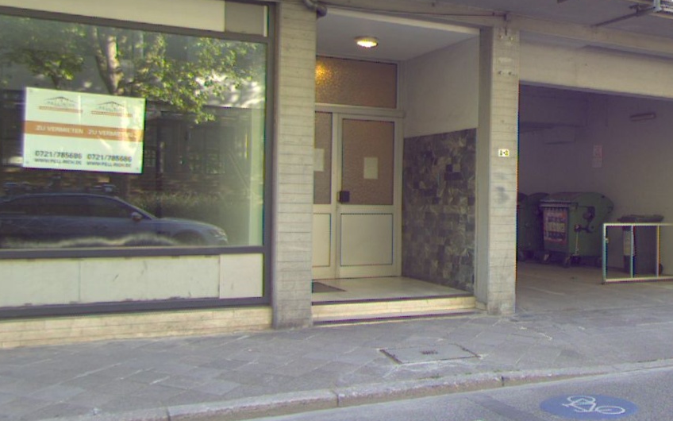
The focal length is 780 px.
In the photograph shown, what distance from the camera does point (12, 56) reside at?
13.2m

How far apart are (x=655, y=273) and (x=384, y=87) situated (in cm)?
550

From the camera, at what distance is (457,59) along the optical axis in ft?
32.3

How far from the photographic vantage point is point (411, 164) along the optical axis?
11416mm

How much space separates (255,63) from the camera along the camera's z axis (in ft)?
29.5

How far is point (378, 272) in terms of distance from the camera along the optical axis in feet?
37.6

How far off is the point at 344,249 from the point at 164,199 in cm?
545

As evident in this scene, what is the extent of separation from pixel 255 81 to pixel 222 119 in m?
1.27

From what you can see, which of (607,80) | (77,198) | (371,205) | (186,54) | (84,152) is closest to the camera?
(84,152)

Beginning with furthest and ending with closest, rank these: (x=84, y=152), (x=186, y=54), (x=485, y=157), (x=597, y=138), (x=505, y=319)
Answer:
(x=597, y=138) → (x=186, y=54) → (x=485, y=157) → (x=505, y=319) → (x=84, y=152)

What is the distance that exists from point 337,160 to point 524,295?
3236 millimetres

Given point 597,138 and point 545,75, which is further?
point 597,138

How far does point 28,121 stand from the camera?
7.76m

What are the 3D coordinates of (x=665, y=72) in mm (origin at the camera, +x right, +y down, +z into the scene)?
(4831, -1961, 10858)

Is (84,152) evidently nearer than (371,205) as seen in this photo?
Yes

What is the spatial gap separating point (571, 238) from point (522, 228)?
1613 millimetres

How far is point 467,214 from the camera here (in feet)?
31.4

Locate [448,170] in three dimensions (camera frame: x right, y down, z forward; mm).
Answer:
(1451, -499, 10051)

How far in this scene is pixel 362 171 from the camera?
11.5 meters

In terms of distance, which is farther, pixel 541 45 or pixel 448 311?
pixel 541 45

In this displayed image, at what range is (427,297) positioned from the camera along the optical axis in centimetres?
935

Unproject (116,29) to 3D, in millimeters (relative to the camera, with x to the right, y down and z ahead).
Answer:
(-2139, -1739, 8334)

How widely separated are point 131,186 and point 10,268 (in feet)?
46.3
